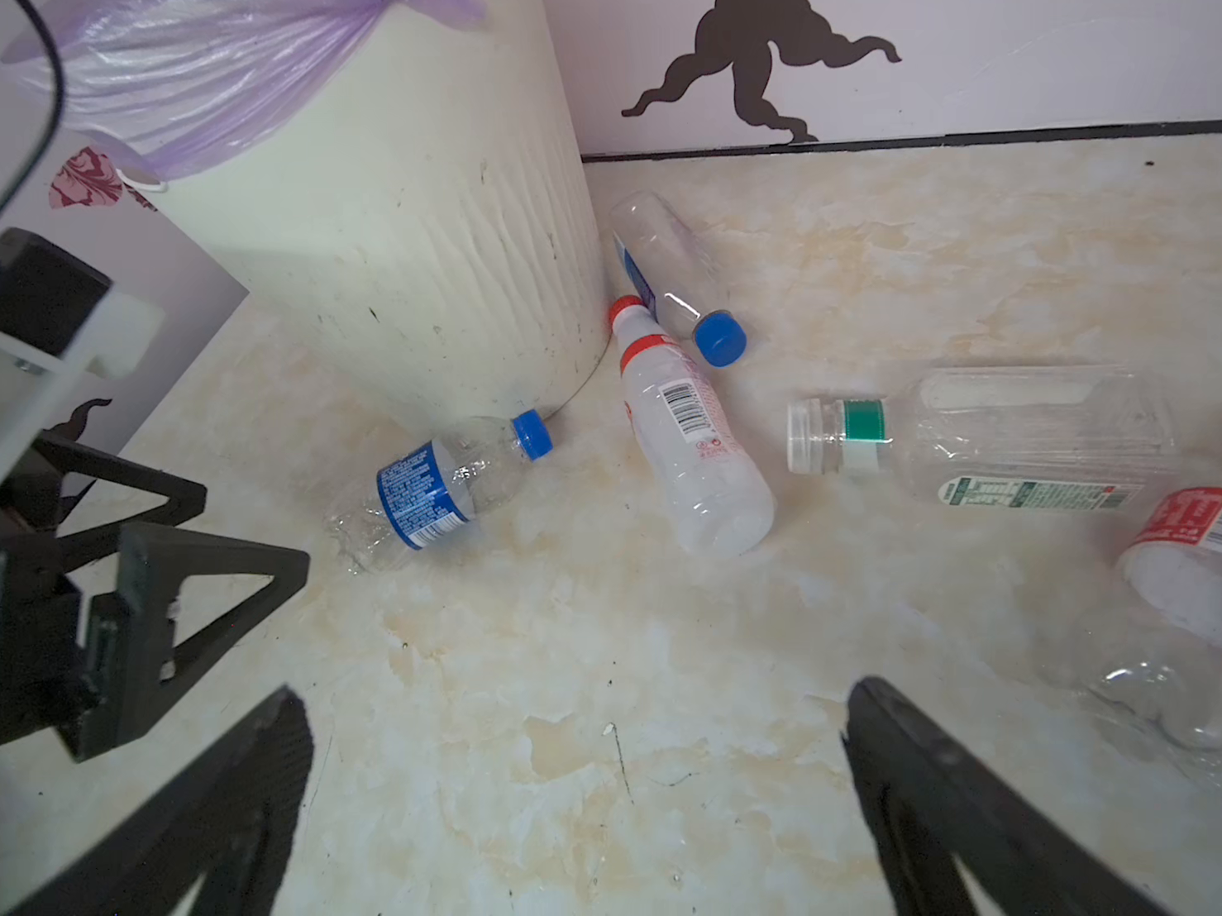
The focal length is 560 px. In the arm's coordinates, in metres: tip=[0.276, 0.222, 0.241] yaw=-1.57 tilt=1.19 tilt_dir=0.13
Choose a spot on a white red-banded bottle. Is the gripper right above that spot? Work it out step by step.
White red-banded bottle: pixel (690, 439)
Going straight down, the gripper lands at: (723, 824)
Error right in the image ≈ 0.018 m (measured in the arm's xy plane; from this camera angle, the point appears left of the landing spot)
Error up in the image ≈ 0.159 m
Image right, in the arm's axes = (cos(yaw), sin(yaw)) = (cos(-1.57), sin(-1.57)) = (0.001, -1.000)
Image up, in the arm's axes = (-sin(yaw), cos(yaw)) = (1.000, 0.001)
Move = error right × image right + error up × image up = 0.018 × (0.001, -1.000) + 0.159 × (1.000, 0.001) = (0.159, -0.018) m
Target = tip + move = (0.276, 0.222) + (0.159, -0.018) = (0.435, 0.204) m
Distance to move = √(0.159² + (-0.018)²) = 0.160 m
Lined up (within 0.02 m)? 0.160 ≥ 0.02, so no
